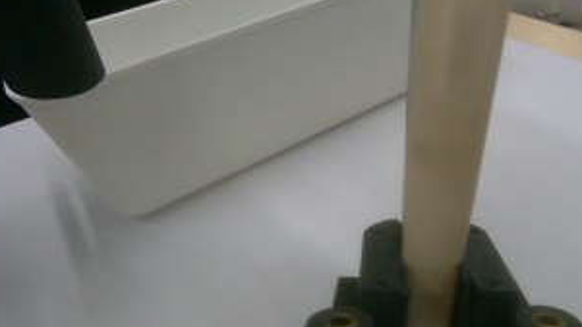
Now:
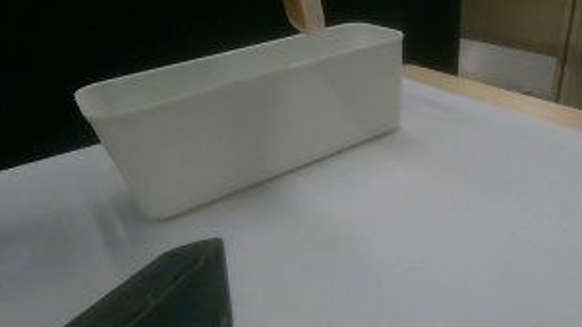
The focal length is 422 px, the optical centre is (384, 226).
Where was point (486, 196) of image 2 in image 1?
[542, 187]
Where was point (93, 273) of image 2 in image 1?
[54, 295]
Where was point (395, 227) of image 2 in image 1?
hidden
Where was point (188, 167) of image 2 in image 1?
[162, 154]
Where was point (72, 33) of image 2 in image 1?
out of view
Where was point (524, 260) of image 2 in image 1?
out of view
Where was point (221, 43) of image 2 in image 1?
out of view
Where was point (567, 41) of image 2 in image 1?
out of view
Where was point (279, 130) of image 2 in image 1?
[276, 98]
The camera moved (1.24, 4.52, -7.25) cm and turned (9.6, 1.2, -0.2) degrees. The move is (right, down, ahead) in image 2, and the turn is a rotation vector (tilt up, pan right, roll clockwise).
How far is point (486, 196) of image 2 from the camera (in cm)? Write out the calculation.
Match in image 1: (542, 187)
Lens distortion: small
Corrected for the turn = (542, 187) rotated by (-9.6, -1.2, 0.2) degrees = (532, 258)
Parallax in y = 258 - 196 = 62 px
Pixels from centre = 258 - 226 = 32 px
Depth = (focal length * move down - pixels from centre * move ahead) / parallax = (422 * 4.52 - 32 * (-7.25)) / 62 = (1907.44 - (-232)) / 62 = 2139.44 / 62 = 34.5 cm
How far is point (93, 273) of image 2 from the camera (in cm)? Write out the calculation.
Match in image 1: (54, 295)
Lens distortion: small
Corrected for the turn = (54, 295) rotated by (-9.6, -1.2, 0.2) degrees = (24, 371)
Parallax in y = 371 - 273 = 98 px
Pixels from centre = 371 - 226 = 145 px
Depth = (focal length * move down - pixels from centre * move ahead) / parallax = (422 * 4.52 - 145 * (-7.25)) / 98 = (1907.44 - (-1051.25)) / 98 = 2958.69 / 98 = 30.2 cm
